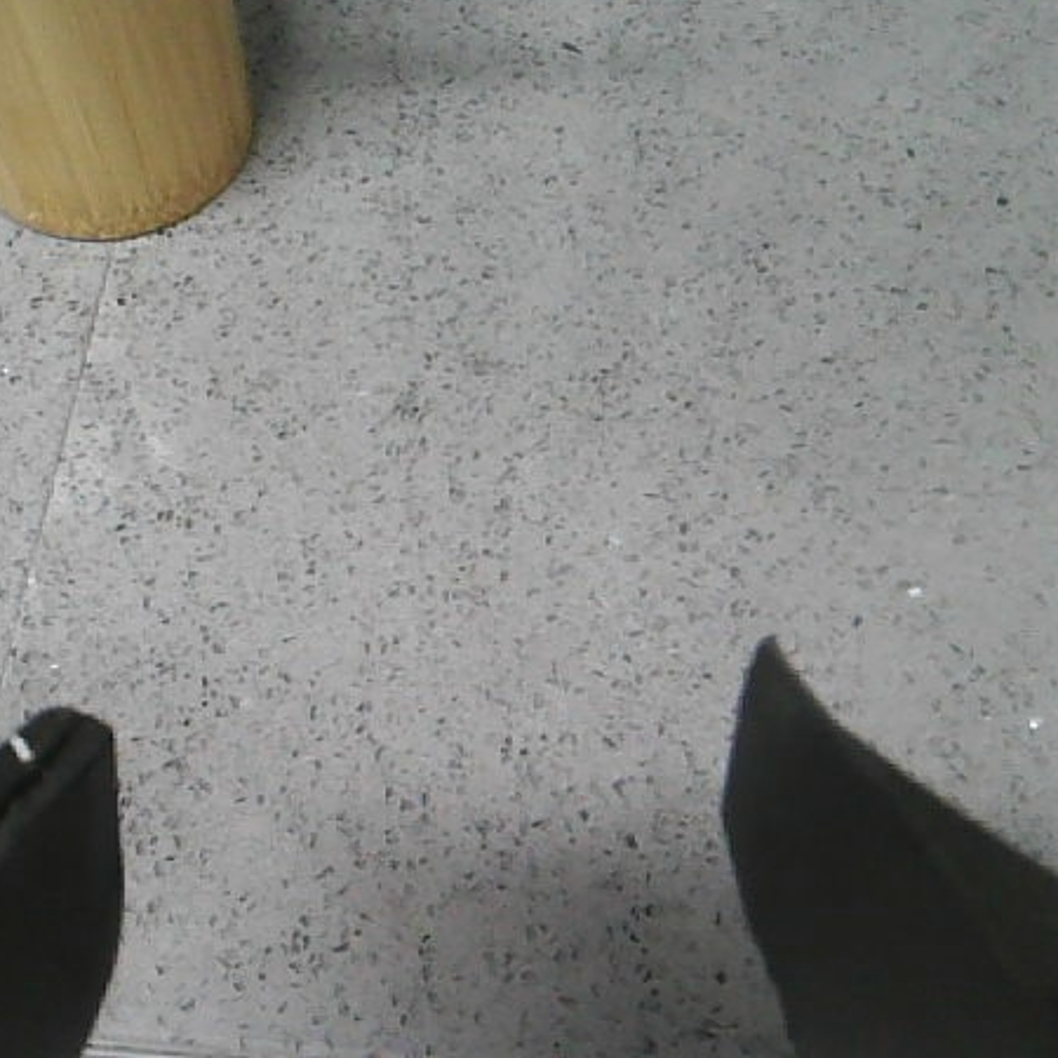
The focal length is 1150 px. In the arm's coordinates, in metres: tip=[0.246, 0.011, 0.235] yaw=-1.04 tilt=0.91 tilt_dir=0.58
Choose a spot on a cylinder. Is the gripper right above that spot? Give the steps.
Cylinder: pixel (78, 48)
Where the gripper would land: (465, 974)
Error right in the picture ≈ -0.077 m
Error up in the picture ≈ 0.184 m
Picture right, in the arm's axes = (cos(yaw), sin(yaw)) = (cos(-1.04), sin(-1.04)) = (0.506, -0.862)
Picture up, in the arm's axes = (-sin(yaw), cos(yaw)) = (0.862, 0.506)
Move = error right × picture right + error up × picture up = -0.077 × (0.506, -0.862) + 0.184 × (0.862, 0.506) = (0.120, 0.159) m
Target = tip + move = (0.246, 0.011) + (0.120, 0.159) = (0.366, 0.170) m
Length of the move = √(0.120² + 0.159²) = 0.199 m
Lined up (within 0.02 m)? 0.199 ≥ 0.02, so no
